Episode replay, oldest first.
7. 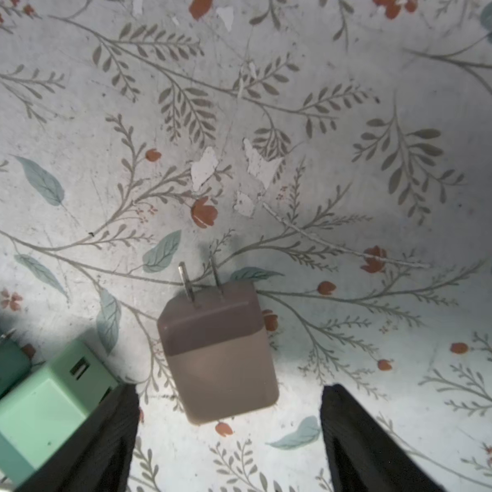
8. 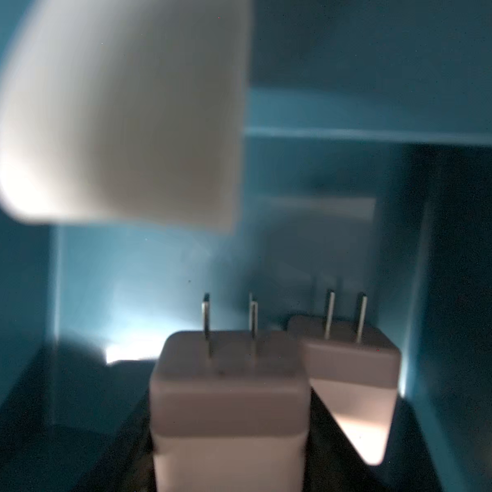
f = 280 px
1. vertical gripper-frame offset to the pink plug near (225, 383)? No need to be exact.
3 cm up
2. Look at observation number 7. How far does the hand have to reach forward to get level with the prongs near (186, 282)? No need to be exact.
Approximately 4 cm
